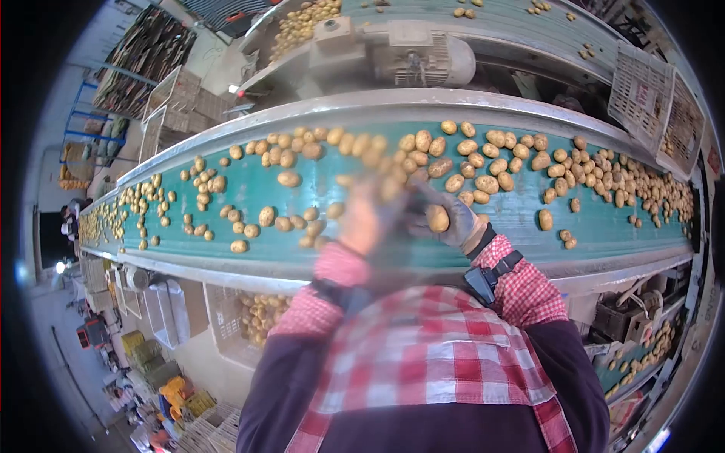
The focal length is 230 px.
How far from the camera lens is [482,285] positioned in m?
0.351

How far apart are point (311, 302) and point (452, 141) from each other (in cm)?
45.5

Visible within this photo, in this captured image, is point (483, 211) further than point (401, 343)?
Yes

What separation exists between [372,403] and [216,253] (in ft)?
2.223

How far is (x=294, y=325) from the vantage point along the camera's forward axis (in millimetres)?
327

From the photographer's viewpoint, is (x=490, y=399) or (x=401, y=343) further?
(x=401, y=343)

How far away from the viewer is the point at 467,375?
6.79 inches

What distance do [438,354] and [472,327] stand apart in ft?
0.186

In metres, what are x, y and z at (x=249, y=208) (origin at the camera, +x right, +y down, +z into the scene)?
(-0.359, -0.071, 0.595)

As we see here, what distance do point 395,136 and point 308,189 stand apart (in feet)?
0.829

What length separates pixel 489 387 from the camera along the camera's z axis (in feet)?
0.512

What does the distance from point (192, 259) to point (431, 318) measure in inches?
30.90

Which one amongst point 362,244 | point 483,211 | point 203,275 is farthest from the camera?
point 203,275

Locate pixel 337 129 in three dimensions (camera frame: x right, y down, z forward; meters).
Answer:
(-0.092, -0.253, 0.522)

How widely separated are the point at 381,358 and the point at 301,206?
0.456 metres

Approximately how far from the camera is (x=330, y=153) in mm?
559

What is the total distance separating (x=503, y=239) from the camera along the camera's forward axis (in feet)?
1.240

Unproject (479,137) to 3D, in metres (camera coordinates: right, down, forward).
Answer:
(0.246, -0.226, 0.479)

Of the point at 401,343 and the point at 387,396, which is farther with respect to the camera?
the point at 401,343

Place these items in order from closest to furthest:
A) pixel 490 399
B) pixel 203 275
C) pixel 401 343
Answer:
pixel 490 399 → pixel 401 343 → pixel 203 275

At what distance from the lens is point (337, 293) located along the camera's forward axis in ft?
1.183

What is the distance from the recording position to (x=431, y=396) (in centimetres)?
16.2

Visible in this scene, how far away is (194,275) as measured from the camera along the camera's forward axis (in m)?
0.585
